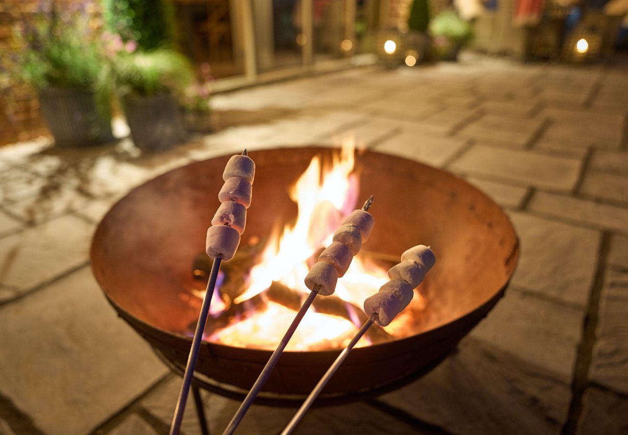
Q: Say how far the metal planter pot at [74, 117] is from the spot at pixel [67, 229]. Answer in m. Format: JSON
A: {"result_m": 1.01}
Q: How far off is the metal planter pot at [74, 117] from whoever took this picture (m)? Format: JSON
A: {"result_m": 2.43}
Q: Distance of the spot at pixel [252, 257] from the lens (m)? Format: JSON
A: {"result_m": 1.11}
Q: Would the spot at pixel [47, 86] be more than 5 m from the camera in this shot? Format: JSON
A: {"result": false}
Q: Which sits in front relative to the camera, the spot at pixel [67, 229] or the spot at pixel [190, 192]? Format: JSON
A: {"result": "spot at pixel [190, 192]"}
